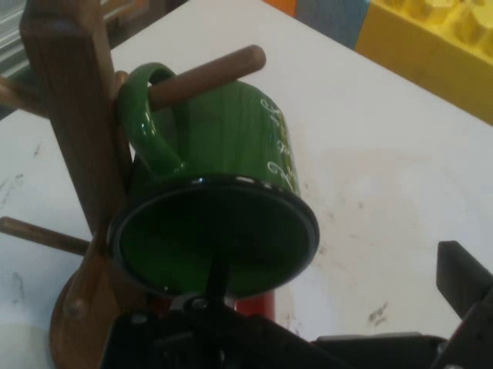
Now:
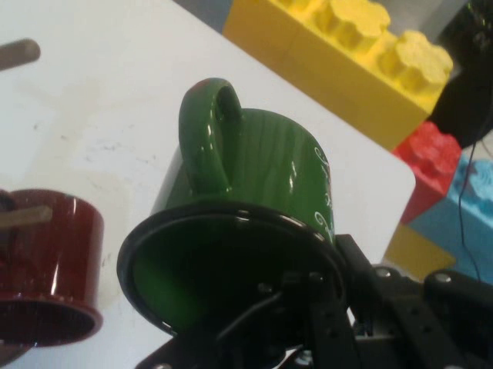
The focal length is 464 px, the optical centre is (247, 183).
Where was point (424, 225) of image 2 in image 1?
out of view
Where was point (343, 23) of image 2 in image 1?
[488, 31]
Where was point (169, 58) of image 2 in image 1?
[311, 81]
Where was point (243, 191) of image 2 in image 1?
moved
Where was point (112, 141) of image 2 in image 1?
hidden
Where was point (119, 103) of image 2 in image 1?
hidden
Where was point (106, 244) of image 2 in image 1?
hidden
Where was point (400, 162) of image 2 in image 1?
out of view
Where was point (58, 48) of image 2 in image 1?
hidden
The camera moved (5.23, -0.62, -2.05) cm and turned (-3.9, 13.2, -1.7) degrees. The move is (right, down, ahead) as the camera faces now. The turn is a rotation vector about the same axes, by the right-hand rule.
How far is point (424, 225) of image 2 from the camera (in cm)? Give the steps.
Same point in image 1: out of view, so can't triangulate
Estimated depth ~ 115.5 cm
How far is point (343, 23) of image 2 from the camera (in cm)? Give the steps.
Same point in image 1: (488, 31)
Lens distortion: small
With the camera's turn undone = (488, 31) rotated by (3.9, -13.2, 1.7) degrees = (373, 15)
Parallax in x = 373 - 343 = 30 px
Pixels from centre = 373 - 247 = 126 px
Depth = (focal length * move right - pixels from centre * move ahead) / parallax = (464 * 5.23 - 126 * (-2.05)) / 30 = (2426.72 - (-258.3)) / 30 = 2685.02 / 30 = 89.5 cm
